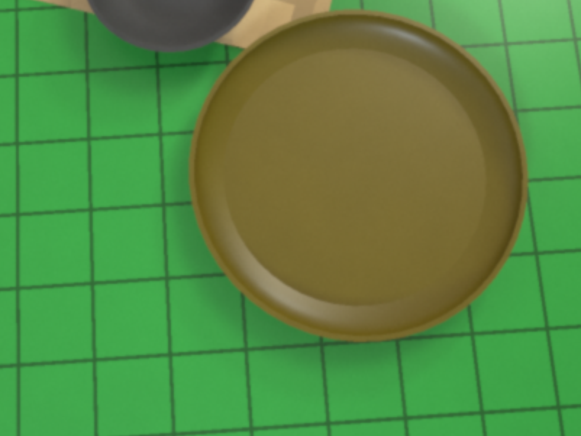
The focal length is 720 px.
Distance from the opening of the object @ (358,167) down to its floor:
15 millimetres
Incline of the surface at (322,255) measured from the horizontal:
0°
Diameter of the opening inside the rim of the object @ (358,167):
199 millimetres
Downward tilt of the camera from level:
82°
